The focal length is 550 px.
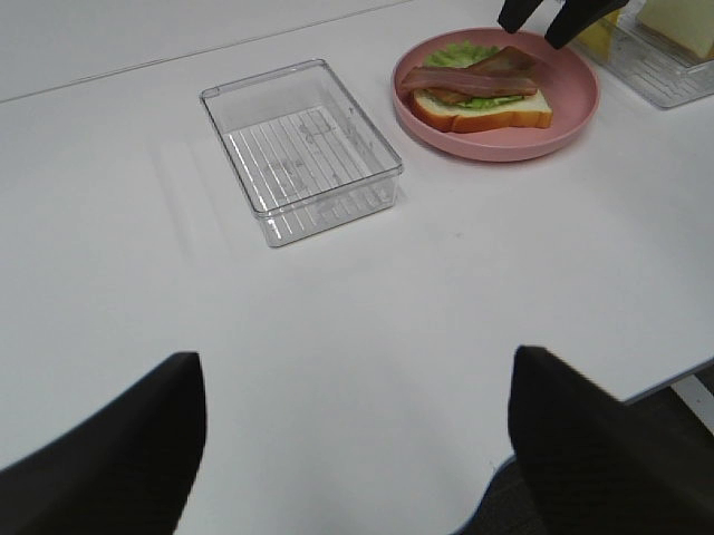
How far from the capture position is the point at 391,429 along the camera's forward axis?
36.5cm

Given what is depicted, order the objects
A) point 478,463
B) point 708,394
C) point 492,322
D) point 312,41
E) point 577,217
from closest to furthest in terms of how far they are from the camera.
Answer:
1. point 478,463
2. point 492,322
3. point 577,217
4. point 312,41
5. point 708,394

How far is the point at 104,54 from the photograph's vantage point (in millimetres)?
686

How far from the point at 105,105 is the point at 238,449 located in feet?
1.424

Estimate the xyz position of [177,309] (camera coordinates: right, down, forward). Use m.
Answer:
(-0.139, 0.052, 0.433)

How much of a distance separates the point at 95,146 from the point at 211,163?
12.7 cm

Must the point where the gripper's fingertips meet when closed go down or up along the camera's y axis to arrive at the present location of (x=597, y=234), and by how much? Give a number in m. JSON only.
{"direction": "up", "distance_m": 0.039}

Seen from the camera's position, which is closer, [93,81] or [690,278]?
[690,278]

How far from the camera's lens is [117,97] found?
625mm

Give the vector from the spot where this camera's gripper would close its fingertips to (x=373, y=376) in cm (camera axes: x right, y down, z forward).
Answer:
(1.3, 6.3, 27.0)

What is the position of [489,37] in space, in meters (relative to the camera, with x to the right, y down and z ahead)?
(0.153, -0.234, 0.630)

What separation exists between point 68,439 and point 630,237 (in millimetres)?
473

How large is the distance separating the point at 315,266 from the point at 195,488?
18.6 centimetres

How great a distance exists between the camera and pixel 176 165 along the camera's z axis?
54.6 centimetres

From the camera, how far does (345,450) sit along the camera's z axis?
357mm

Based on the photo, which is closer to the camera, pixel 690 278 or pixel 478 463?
pixel 478 463

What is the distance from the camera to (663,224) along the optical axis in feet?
1.555

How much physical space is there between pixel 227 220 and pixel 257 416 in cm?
19.0

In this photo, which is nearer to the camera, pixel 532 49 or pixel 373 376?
pixel 373 376

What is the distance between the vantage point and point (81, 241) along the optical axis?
1.587 feet

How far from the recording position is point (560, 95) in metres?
0.583

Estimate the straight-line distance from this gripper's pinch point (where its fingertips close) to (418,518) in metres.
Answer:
0.250

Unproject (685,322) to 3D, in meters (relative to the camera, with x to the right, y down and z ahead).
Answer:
(0.244, 0.059, 0.411)

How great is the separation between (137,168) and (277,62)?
0.722ft

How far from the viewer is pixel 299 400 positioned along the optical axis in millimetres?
380

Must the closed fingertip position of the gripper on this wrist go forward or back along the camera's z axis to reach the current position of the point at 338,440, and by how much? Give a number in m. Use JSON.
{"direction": "forward", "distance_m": 0.241}

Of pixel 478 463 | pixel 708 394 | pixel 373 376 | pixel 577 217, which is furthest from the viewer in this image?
pixel 708 394
